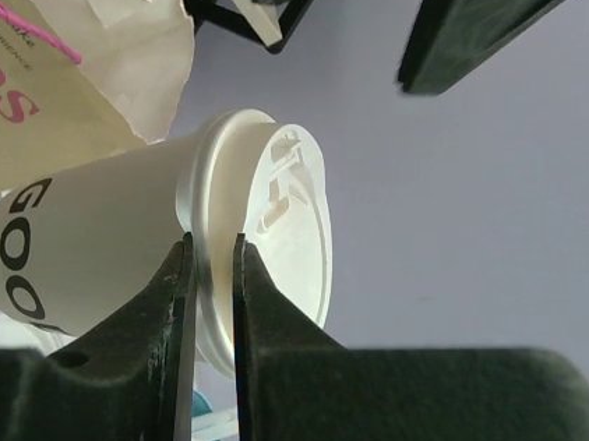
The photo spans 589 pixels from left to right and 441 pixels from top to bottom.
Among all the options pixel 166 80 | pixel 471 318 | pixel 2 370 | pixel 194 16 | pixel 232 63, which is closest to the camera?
pixel 2 370

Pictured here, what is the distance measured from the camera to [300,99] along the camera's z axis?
0.784 metres

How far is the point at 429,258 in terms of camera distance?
0.700 meters

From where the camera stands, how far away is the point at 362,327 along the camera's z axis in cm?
71.4

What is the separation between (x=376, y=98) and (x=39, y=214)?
619 mm

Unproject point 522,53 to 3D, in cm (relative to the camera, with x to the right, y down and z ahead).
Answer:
(28.4, -20.9, 69.8)

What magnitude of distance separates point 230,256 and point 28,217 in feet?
0.299

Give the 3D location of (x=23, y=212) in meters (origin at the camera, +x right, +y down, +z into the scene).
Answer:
(-0.100, -0.003, 0.193)

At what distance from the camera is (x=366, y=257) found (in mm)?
725

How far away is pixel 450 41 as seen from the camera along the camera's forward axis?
12.3cm

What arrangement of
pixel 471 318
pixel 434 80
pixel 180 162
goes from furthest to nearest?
1. pixel 471 318
2. pixel 180 162
3. pixel 434 80

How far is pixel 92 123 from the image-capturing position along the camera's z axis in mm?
254

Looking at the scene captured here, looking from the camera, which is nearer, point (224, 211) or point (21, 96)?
point (224, 211)

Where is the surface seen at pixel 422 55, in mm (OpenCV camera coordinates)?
(29, -37, 124)

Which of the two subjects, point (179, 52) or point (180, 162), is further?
point (179, 52)

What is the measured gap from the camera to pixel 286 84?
2.610ft

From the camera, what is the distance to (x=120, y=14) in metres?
0.332

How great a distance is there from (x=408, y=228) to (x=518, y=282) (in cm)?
13.9

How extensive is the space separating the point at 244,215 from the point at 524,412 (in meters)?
0.119

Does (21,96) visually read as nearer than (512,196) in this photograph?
Yes

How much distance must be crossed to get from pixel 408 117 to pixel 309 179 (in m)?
0.569

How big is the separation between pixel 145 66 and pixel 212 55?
0.537 meters

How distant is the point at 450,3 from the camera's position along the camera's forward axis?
0.116 meters
